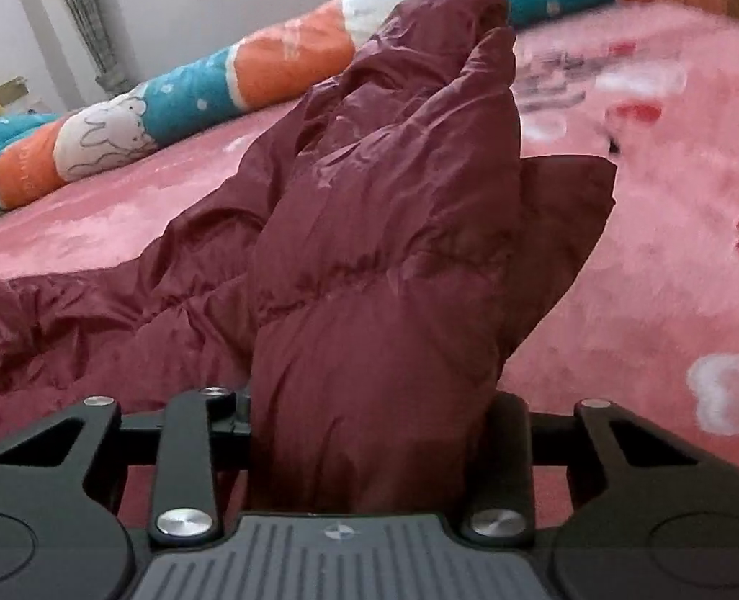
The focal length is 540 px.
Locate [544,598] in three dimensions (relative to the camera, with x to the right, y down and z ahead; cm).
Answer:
(1.9, 3.2, 5.0)

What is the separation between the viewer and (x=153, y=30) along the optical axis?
2.075 m

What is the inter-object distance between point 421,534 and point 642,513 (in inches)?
1.12

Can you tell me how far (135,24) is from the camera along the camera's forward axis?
6.754 feet

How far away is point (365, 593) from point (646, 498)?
0.038 metres

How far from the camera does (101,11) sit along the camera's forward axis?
6.599 feet

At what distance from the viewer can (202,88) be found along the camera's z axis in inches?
37.53

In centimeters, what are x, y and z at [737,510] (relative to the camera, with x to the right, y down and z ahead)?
(4.8, 2.9, 5.6)

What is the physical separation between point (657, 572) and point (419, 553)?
0.091 ft

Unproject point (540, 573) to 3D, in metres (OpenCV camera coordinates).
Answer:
(0.019, 0.031, 0.054)

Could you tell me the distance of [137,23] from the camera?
2054 mm

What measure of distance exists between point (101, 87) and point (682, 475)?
2639 mm

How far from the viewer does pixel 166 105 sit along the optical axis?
38.28 inches

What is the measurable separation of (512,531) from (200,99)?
104.2 centimetres

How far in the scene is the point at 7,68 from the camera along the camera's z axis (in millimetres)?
1795

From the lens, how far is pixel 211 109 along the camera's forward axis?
37.73 inches

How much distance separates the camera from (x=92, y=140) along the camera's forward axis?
100.7 cm

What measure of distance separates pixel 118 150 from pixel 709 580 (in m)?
1.154
